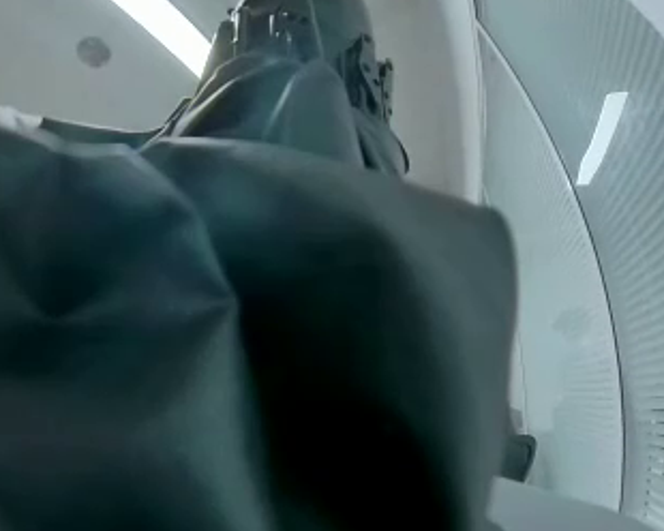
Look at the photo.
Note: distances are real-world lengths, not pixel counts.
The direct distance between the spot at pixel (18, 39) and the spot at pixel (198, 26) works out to 180 centimeters.
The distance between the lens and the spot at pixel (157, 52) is 211 centimeters.
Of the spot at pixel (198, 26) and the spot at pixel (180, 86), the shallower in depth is the spot at pixel (198, 26).
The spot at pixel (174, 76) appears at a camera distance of 236 centimeters.
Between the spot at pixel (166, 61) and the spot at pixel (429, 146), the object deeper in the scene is the spot at pixel (429, 146).
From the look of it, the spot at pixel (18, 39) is 147 centimeters from the camera.
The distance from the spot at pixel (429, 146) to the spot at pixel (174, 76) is 261 centimeters.
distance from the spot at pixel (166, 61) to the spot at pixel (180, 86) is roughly 29 centimeters
